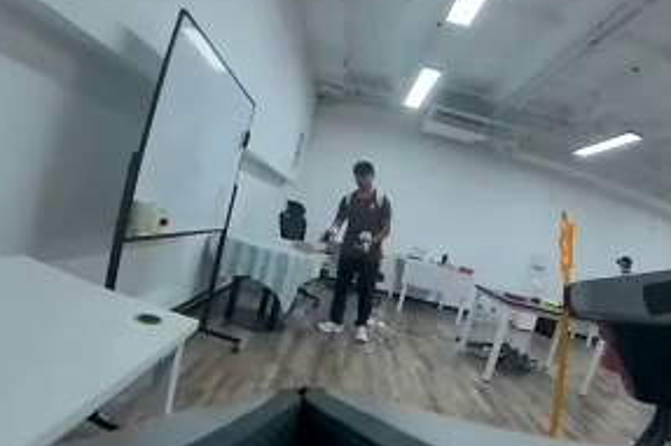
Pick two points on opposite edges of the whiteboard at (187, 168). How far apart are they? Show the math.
Actual span ≈ 87.3 cm
Opposite edges: (171, 233), (217, 54)
Span in the image = √((217 - 171)² + (233 - 54)²) = 185 px
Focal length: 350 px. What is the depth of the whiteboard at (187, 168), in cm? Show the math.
Depth = focal length × actual span / span in the image = 350 × 87.3 / 185 = 165.2 cm
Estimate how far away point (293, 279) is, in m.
2.61
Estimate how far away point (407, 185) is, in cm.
513.7
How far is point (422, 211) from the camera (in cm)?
508.6
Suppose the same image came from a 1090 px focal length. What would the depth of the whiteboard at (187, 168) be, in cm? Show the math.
Depth = focal length × actual span / span in the image = 1090 × 87.3 / 185 = 514.4 cm
